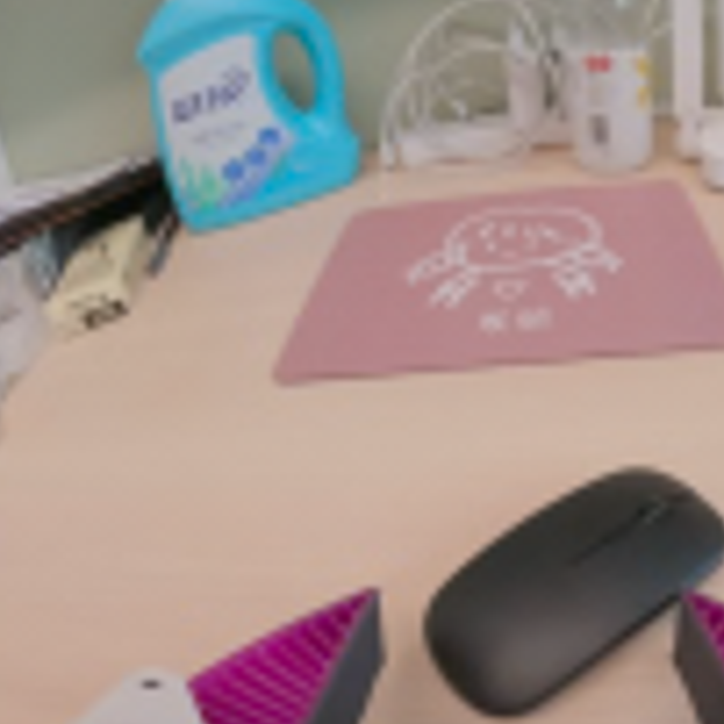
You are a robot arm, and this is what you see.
As far as I can tell, the surface at column 713, row 218 is 37.0 cm from the camera.
Seen from the camera, of the surface at column 290, row 326 and the surface at column 476, row 548 the further one is the surface at column 290, row 326.
The estimated depth of the surface at column 591, row 197 from the camera is 43.0 cm.
Of the surface at column 433, row 125 and the surface at column 3, row 483, the one with the larger depth is the surface at column 433, row 125.
The direct distance between the surface at column 476, row 548 and the surface at column 290, row 326 works out to 20.9 cm.
Looking through the camera, the surface at column 290, row 483 is about 28.7 cm away.
The surface at column 433, row 125 and the surface at column 591, row 197 are 20.3 cm apart.
